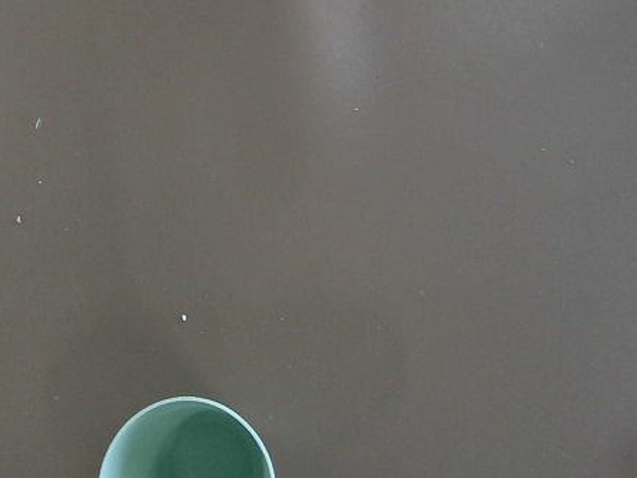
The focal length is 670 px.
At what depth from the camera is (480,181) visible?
391mm

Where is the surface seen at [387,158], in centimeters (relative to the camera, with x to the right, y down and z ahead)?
(4.0, -4.7, 39.2)

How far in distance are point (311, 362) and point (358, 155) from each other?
0.123 meters

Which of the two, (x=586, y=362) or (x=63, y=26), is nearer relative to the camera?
(x=586, y=362)

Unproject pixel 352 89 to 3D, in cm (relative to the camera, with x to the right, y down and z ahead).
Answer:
(2.0, -8.9, 40.0)

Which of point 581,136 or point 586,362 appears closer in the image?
point 586,362

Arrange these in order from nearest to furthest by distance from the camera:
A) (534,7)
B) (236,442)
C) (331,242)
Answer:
(236,442) → (331,242) → (534,7)

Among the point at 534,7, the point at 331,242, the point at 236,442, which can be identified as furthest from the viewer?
the point at 534,7

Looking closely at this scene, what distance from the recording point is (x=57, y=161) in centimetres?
38.6

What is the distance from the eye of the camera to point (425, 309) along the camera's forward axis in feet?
1.230

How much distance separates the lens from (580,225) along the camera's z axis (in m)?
0.387

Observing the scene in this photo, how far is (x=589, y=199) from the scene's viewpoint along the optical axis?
39.1 cm

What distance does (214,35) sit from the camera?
405mm

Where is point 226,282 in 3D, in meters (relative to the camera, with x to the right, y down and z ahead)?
(-0.052, 0.025, 0.375)

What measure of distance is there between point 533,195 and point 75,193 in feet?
0.867

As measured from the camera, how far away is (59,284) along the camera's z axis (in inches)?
14.62

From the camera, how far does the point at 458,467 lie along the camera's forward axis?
0.358 metres

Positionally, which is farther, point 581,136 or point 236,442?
point 581,136

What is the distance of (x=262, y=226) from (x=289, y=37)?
11.8 cm

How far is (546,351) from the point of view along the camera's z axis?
1.222 feet

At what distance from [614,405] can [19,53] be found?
399mm

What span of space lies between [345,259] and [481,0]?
0.179 metres

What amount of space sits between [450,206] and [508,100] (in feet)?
0.241
